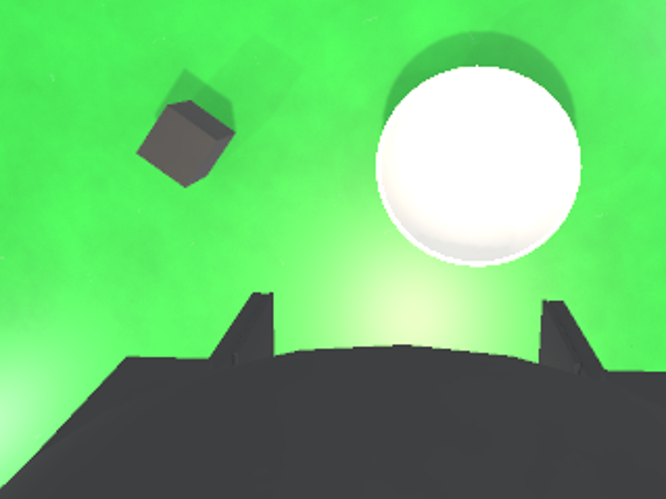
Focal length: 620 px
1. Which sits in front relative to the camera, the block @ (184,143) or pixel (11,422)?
The block @ (184,143)
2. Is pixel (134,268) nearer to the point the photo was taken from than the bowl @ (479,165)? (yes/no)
No
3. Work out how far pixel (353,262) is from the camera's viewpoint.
Around 46.6 centimetres
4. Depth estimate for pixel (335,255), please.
Around 46.7 centimetres
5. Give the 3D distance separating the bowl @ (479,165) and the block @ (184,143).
Around 20.0 centimetres
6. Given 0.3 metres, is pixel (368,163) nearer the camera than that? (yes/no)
No
